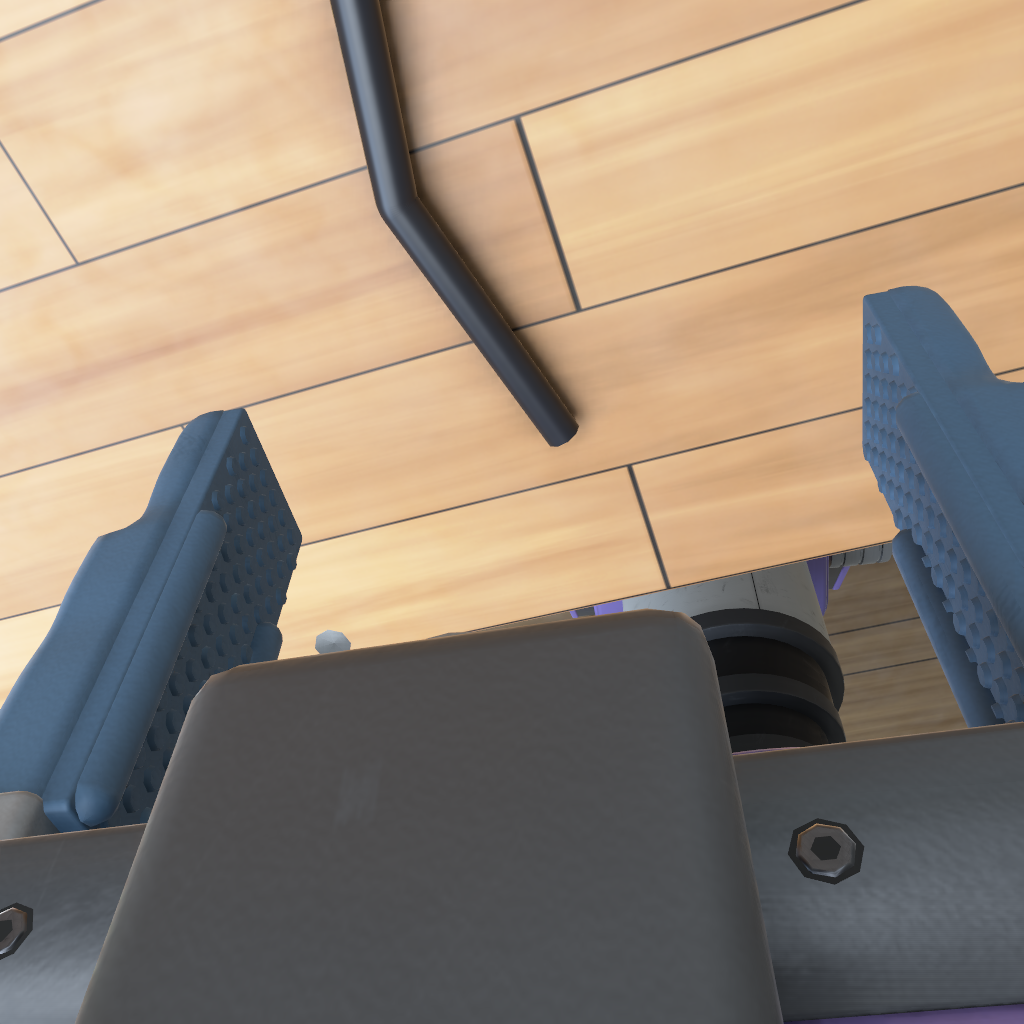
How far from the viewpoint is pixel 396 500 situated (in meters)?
0.461

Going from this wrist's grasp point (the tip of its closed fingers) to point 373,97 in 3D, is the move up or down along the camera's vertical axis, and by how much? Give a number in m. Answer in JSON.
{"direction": "up", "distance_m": 0.126}

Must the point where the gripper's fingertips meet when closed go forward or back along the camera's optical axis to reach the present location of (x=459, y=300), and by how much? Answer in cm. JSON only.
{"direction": "forward", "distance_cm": 21.9}

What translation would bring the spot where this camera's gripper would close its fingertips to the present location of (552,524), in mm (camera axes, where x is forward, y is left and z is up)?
(309, -12, -20)

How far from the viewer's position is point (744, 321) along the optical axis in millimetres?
397

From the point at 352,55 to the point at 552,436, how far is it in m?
0.166

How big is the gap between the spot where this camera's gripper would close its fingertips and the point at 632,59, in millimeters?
231

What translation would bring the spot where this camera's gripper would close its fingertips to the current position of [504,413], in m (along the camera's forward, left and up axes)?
(0.271, 0.010, 0.029)

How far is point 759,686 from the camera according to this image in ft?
2.188

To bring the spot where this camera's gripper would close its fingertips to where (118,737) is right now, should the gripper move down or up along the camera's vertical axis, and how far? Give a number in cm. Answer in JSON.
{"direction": "down", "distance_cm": 3.8}

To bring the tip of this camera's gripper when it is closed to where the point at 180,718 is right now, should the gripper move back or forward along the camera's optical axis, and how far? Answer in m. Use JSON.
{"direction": "back", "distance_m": 0.037}

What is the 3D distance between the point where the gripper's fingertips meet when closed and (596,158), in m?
0.233

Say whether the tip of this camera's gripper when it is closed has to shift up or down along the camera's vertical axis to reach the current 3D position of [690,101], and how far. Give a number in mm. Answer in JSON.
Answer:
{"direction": "up", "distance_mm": 131}

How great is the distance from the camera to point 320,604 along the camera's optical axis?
0.505 m

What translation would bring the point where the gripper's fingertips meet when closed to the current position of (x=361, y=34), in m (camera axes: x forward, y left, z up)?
(0.160, 0.056, 0.141)

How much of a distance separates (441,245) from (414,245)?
1.0 centimetres

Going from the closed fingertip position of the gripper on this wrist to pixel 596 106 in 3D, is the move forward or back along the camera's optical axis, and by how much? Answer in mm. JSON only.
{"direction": "forward", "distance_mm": 190}

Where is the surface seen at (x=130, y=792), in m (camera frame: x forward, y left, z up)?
(0.107, 0.042, -0.031)

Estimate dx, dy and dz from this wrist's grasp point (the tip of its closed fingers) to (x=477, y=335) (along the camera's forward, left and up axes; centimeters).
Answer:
(22.9, 2.1, 5.6)
